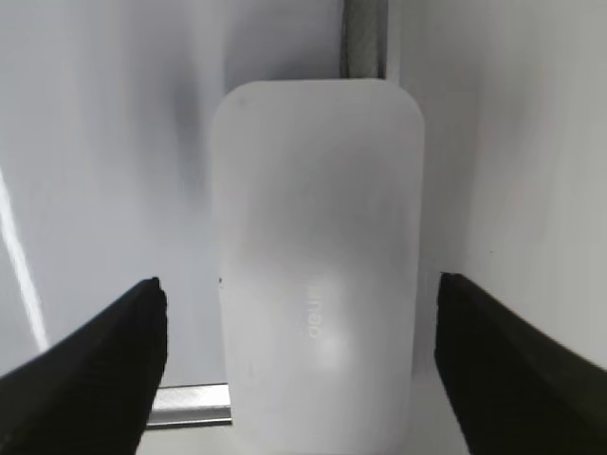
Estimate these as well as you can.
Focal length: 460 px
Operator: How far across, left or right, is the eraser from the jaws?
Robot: 0.2 inches right
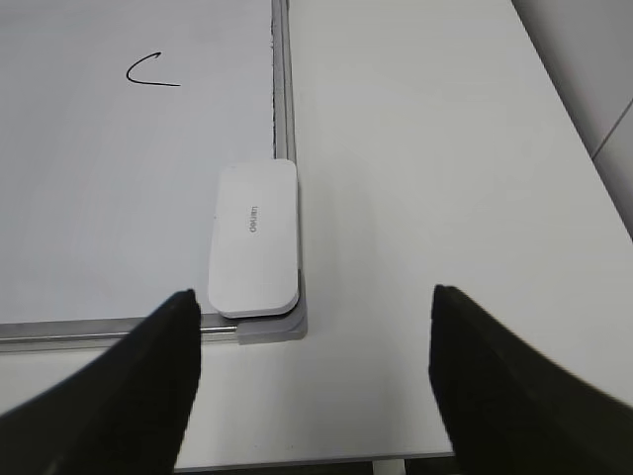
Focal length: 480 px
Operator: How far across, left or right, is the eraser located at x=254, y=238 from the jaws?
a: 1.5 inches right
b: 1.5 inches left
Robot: b
